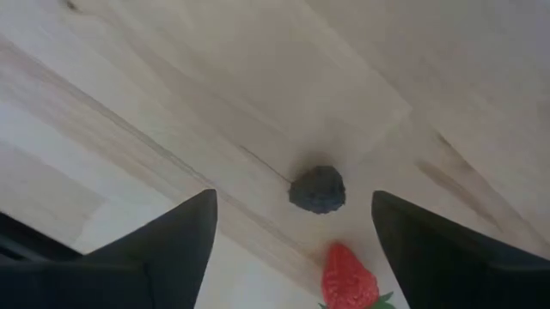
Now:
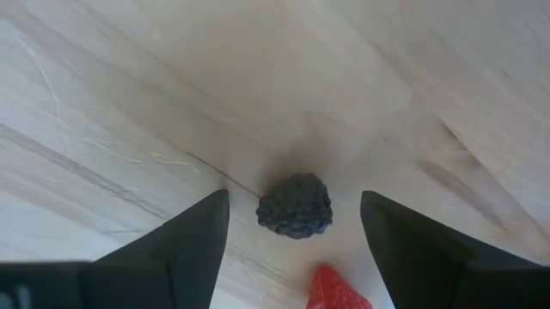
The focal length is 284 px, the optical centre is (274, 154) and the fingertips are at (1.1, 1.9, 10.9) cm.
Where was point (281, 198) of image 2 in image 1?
[305, 183]
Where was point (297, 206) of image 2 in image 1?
[318, 189]
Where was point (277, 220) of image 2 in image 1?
[302, 197]
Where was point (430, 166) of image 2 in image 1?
[427, 167]
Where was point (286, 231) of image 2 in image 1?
[309, 207]
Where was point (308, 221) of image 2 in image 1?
[326, 199]
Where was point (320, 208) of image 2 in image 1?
[336, 191]
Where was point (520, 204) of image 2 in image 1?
[511, 205]
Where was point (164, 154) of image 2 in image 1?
[224, 146]
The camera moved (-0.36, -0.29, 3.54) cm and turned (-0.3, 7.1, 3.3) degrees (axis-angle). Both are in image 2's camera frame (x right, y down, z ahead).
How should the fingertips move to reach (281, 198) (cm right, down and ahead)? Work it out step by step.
Match in image 1: (305, 183)
Lens distortion: small
Corrected for the turn = (305, 183) rotated by (0.3, -7.1, -3.3) degrees = (271, 181)
Shift in y = 181 − 198 = -17 px
Pixels from centre = 181 − 154 = 27 px
Depth = (focal length × move down − pixels from centre × move ahead) / shift = (284 × (-0.29) − 27 × 3.54) / (-17) = (-82.36 − 95.58) / (-17) = -177.94 / (-17) = 10.5 cm
Right of the camera = (x − centre x) × depth / focal length = (281 − 274) × 10.5 / 284 = 0.3 cm
Down from the camera = (y − centre y) × depth / focal length = (198 − 154) × 10.5 / 284 = 1.6 cm
From the fingertips = (right, down, depth) − fingertips = (0.3, 1.6, 10.5) − (1.1, 1.9, 10.9) = (-0.8, -0.3, -0.4) cm
Between the fingers? yes
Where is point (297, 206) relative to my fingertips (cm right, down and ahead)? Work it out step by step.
Match in image 1: (318, 189)
Lens distortion: small
Corrected for the turn = (318, 189) rotated by (0.3, -7.1, -3.3) degrees = (284, 186)
Shift in y = 186 − 206 = -20 px
Pixels from centre = 186 − 154 = 32 px
Depth = (focal length × move down − pixels from centre × move ahead) / shift = (284 × (-0.29) − 32 × 3.54) / (-20) = (-82.36 − 113.28) / (-20) = -195.64 / (-20) = 9.8 cm
Right of the camera = (x − centre x) × depth / focal length = (297 − 274) × 9.8 / 284 = 0.8 cm
Down from the camera = (y − centre y) × depth / focal length = (206 − 154) × 9.8 / 284 = 1.8 cm
From the fingertips = (right, down, depth) − fingertips = (0.8, 1.8, 9.8) − (1.1, 1.9, 10.9) = (-0.3, -0.1, -1.1) cm
Between the fingers? yes
